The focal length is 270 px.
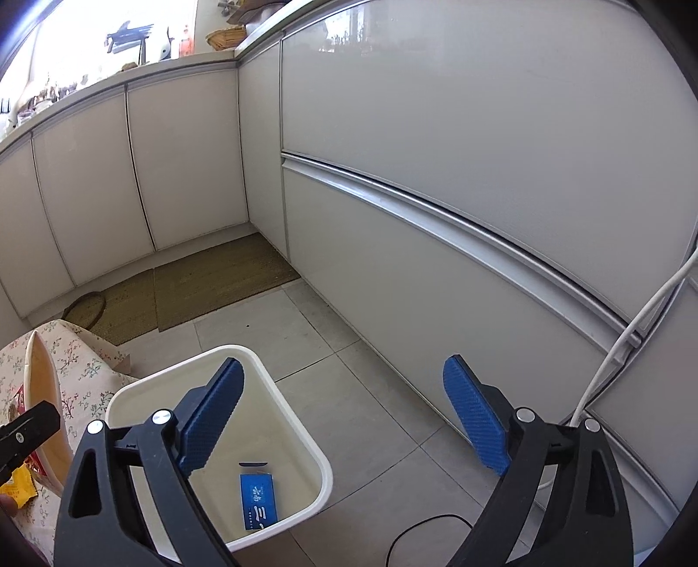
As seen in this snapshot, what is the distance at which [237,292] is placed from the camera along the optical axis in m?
0.797

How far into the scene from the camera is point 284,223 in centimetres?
69.8

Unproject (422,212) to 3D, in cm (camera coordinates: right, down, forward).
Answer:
(9.9, -9.5, 31.5)

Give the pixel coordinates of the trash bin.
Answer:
(301, 431)

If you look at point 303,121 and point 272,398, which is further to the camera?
point 303,121

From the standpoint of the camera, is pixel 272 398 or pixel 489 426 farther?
pixel 272 398

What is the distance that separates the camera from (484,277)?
0.266 m

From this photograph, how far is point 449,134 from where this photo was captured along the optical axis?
23.8 centimetres

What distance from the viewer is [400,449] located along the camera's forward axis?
444 millimetres

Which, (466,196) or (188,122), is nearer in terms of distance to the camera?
(466,196)

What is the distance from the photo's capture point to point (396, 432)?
18.62 inches

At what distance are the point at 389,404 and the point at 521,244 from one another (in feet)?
1.400

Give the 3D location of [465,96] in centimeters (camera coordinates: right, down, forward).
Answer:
(12.3, -19.5, 20.0)

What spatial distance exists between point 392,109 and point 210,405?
0.353 meters

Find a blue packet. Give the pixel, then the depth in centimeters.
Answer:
(258,502), 31.4 centimeters

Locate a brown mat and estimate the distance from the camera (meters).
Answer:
[209, 283], 0.830 meters

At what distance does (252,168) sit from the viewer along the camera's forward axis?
78.9 cm

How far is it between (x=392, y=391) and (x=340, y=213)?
38.2cm

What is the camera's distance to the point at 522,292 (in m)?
0.231

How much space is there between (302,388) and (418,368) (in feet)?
0.859
